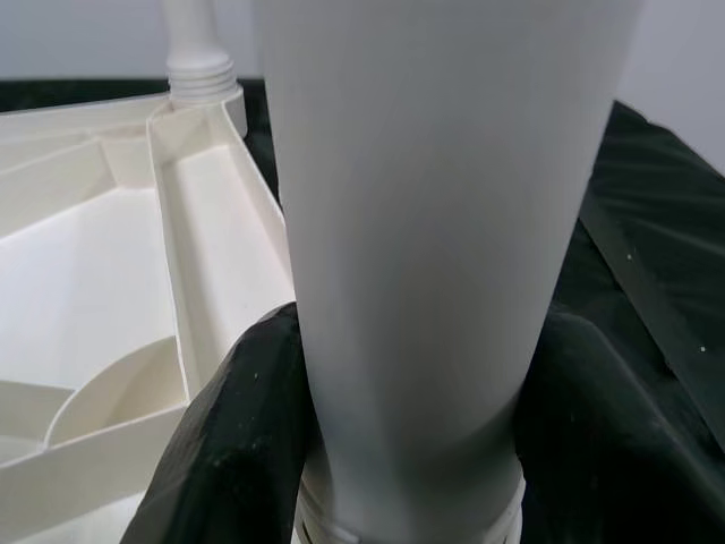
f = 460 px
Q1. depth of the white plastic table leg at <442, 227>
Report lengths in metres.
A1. Approximately 0.051 m.

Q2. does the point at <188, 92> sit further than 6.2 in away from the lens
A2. Yes.

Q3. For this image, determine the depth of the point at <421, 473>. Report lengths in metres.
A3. Approximately 0.068 m.

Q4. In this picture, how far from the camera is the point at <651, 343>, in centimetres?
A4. Approximately 23.4 cm.

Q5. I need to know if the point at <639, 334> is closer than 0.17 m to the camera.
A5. No.

